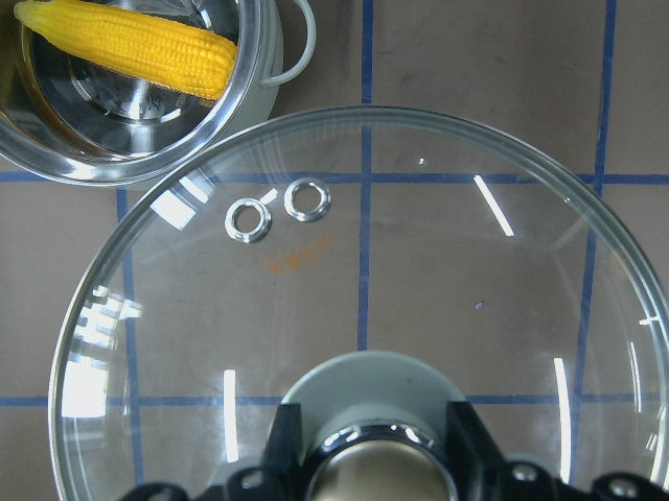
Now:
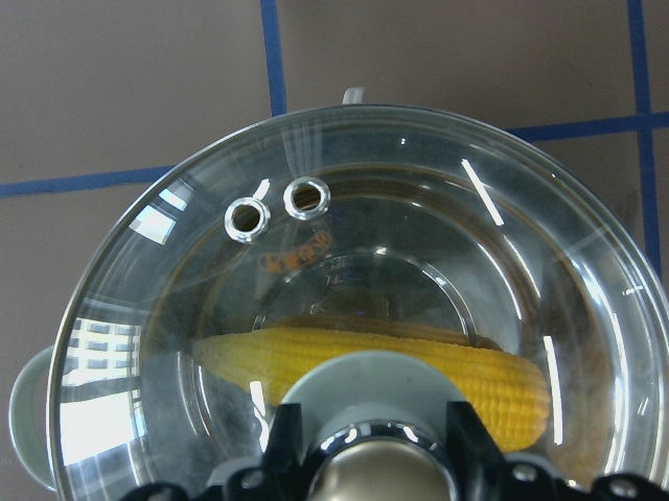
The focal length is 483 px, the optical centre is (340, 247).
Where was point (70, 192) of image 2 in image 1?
out of view
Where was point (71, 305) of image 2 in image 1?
out of view
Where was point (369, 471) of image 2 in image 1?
moved
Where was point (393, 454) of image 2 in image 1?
moved
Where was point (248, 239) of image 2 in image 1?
out of view
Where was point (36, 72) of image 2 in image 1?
out of view
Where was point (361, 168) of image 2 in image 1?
out of view
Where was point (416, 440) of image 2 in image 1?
moved
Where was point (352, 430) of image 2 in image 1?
moved
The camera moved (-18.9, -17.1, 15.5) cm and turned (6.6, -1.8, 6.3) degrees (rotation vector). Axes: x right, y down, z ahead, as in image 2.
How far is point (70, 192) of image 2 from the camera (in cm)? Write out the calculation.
Match in image 1: out of view, so can't triangulate
Depth ≈ 32.1 cm
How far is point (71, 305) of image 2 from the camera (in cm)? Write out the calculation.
Match in image 1: out of view, so can't triangulate
Depth ≈ 18.3 cm
